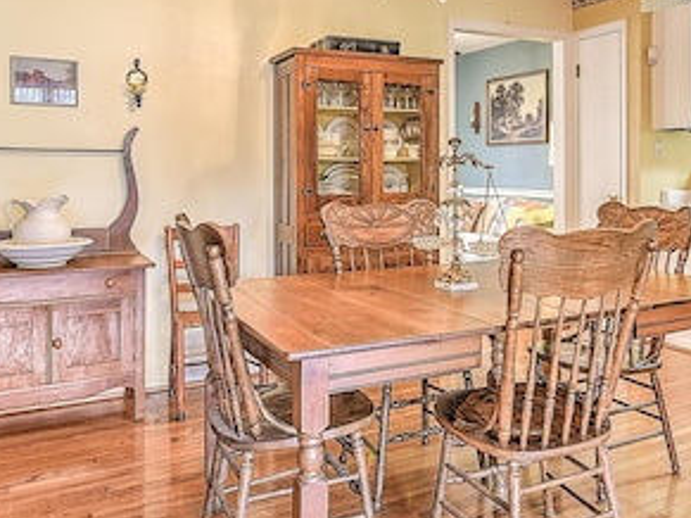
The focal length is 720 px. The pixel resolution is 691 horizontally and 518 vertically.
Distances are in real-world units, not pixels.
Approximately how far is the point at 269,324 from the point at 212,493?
25.9 inches

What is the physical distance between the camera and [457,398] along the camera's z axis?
2.23 meters

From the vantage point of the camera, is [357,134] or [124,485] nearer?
[124,485]

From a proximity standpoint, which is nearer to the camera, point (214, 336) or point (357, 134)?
point (214, 336)

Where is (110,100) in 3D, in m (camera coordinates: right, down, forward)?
(-1.16, -0.81, 3.76)

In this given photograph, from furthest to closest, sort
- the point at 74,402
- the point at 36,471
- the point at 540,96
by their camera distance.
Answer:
the point at 540,96 → the point at 74,402 → the point at 36,471

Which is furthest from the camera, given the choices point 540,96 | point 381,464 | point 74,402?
point 540,96

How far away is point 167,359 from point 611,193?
2.97 metres

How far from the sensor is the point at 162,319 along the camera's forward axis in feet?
13.0

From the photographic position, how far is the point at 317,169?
12.4ft

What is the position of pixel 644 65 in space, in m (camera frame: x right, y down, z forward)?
(1.98, -1.28, 4.41)

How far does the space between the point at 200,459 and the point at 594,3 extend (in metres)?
3.82

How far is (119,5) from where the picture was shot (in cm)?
372

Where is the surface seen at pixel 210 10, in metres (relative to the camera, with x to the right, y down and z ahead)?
(-0.72, -1.35, 3.88)

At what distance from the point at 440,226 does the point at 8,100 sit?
86.7 inches

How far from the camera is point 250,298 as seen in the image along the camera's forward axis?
2.35 meters

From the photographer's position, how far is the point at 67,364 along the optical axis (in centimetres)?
342

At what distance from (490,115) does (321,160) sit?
13.3 ft

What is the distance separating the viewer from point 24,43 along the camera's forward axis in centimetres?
358

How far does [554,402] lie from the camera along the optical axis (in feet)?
6.36

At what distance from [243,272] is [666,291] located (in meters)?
2.48

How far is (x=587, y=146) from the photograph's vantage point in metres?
4.91

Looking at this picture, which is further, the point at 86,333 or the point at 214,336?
the point at 86,333
